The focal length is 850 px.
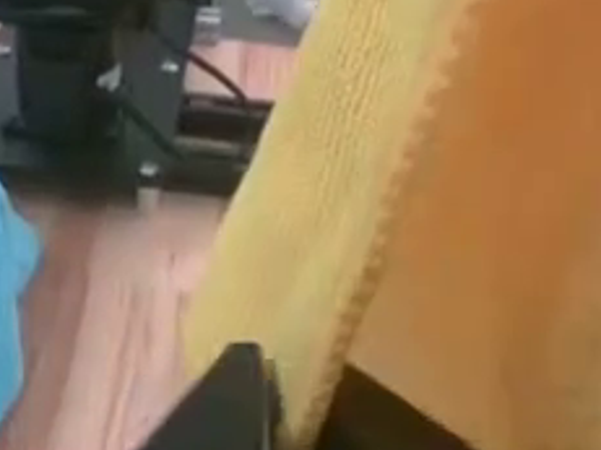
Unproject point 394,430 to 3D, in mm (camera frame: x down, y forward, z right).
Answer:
(19, 80, 8)

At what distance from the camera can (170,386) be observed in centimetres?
36.5

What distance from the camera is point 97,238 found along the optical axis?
429 mm

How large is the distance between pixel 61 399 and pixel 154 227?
0.394 ft

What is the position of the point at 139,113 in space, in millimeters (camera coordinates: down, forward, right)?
(-61, 455, -89)

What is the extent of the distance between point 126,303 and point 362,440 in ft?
1.088

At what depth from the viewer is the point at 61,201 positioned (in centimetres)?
44.6

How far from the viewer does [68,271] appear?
0.407 metres

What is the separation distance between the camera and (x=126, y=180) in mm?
441

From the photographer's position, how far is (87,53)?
0.422 metres

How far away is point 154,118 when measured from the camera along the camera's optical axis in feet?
1.537

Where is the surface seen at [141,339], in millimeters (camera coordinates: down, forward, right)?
(52, 382, -73)

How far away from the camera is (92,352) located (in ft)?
1.218

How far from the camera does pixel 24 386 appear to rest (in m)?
0.351
